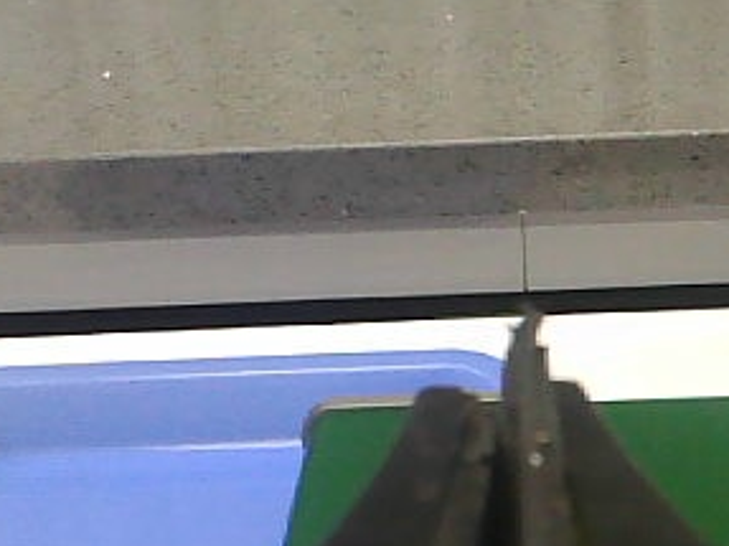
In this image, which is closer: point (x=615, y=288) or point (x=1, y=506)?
Point (x=1, y=506)

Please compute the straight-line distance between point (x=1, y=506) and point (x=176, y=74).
Roughly 10 inches

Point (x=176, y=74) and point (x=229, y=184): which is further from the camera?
Point (x=176, y=74)

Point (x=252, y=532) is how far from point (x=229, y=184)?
Roughly 7 inches

